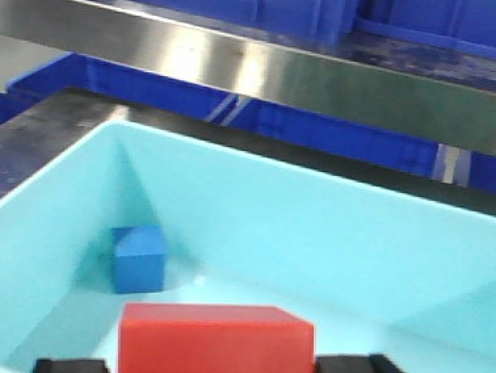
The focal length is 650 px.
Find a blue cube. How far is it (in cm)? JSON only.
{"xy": [138, 265], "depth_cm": 44.3}
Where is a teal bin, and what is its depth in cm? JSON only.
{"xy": [479, 304], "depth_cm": 42.5}
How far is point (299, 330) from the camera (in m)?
0.110
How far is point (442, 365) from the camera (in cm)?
42.5
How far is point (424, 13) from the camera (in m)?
0.729
